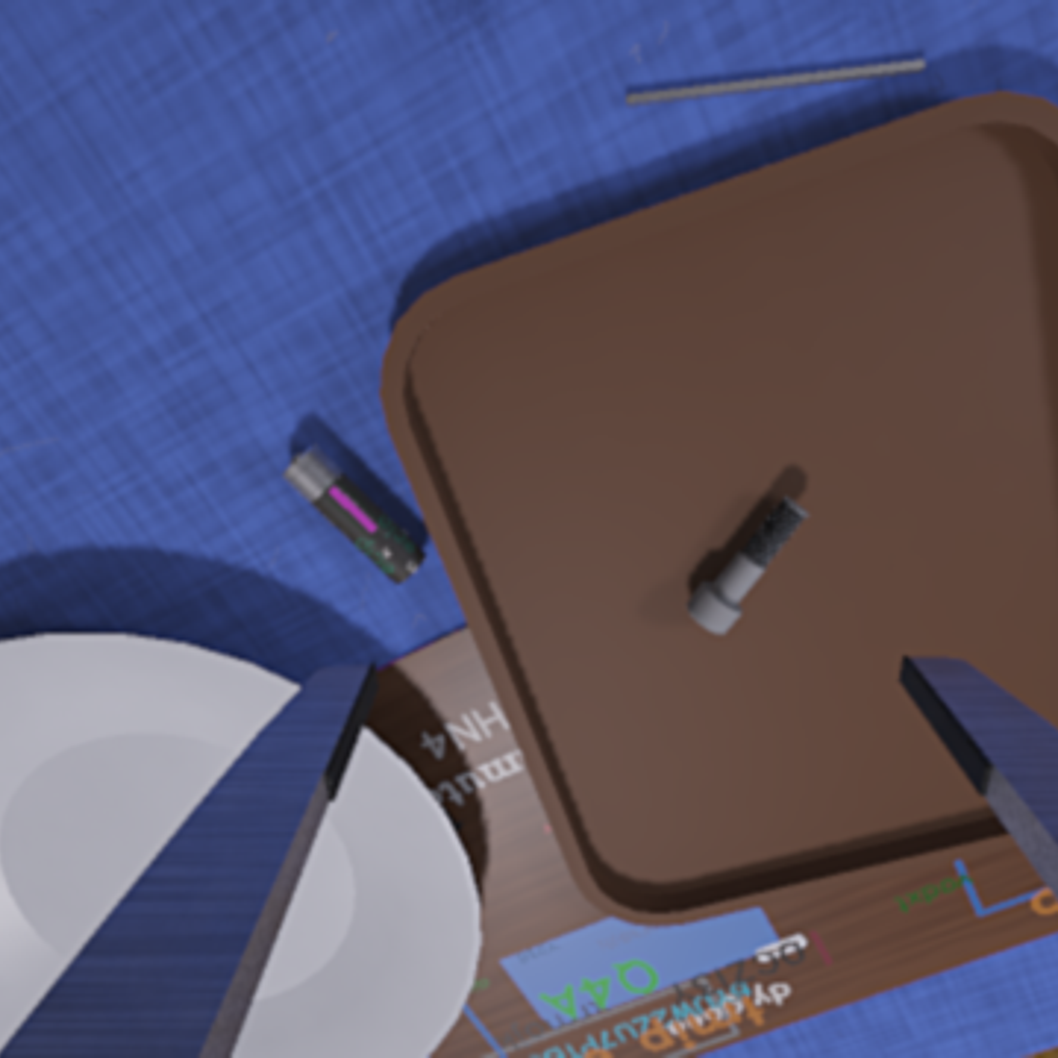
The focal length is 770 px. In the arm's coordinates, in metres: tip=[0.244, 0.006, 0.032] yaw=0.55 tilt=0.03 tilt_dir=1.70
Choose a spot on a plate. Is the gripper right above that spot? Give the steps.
Plate: pixel (74, 803)
Spot straight below the gripper: (595, 455)
Gap right in the picture ≈ -0.196 m
Gap up in the picture ≈ -0.130 m
Picture right, in the arm's axes = (cos(yaw), sin(yaw)) = (cos(0.55), sin(0.55)) = (0.853, 0.523)
Picture up, in the arm's axes = (-sin(yaw), cos(yaw)) = (-0.523, 0.853)
Move = gap right * picture right + gap up * picture up = -0.196 * (0.853, 0.523) + (-0.130) * (-0.523, 0.853) = (-0.099, -0.213) m
New position = tip + move = (0.244, 0.006) + (-0.099, -0.213) = (0.145, -0.207) m
Distance to move = sqrt((-0.099)^2 + (-0.213)^2) = 0.235 m
Lined up (within 0.02 m)? 0.235 >= 0.02, so no
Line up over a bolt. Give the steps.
Bolt: pixel (745, 568)
Spot straight below the gripper: (595, 455)
Gap right in the picture ≈ 0.045 m
Gap up in the picture ≈ -0.034 m
Picture right, in the arm's axes = (cos(yaw), sin(yaw)) = (cos(0.55), sin(0.55)) = (0.853, 0.523)
Picture up, in the arm's axes = (-sin(yaw), cos(yaw)) = (-0.523, 0.853)
Move = gap right * picture right + gap up * picture up = 0.045 * (0.853, 0.523) + (-0.034) * (-0.523, 0.853) = (0.056, -0.005) m
New position = tip + move = (0.244, 0.006) + (0.056, -0.005) = (0.300, 0.001) m
Distance to move = sqrt(0.056^2 + (-0.005)^2) = 0.056 m
Already lined up (within 0.02 m)? 0.056 >= 0.02, so no
